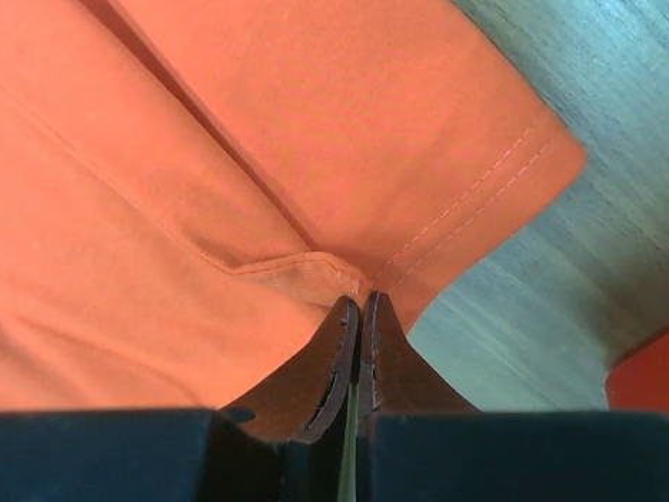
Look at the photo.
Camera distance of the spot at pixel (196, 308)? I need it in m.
0.209
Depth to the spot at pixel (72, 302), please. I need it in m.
0.220
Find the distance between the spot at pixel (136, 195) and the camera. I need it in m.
0.189
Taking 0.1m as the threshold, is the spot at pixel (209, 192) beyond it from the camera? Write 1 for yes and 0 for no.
1
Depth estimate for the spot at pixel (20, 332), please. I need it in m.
0.232
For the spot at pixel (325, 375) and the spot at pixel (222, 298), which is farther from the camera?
spot at pixel (222, 298)
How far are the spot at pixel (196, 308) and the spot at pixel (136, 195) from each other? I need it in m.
0.046
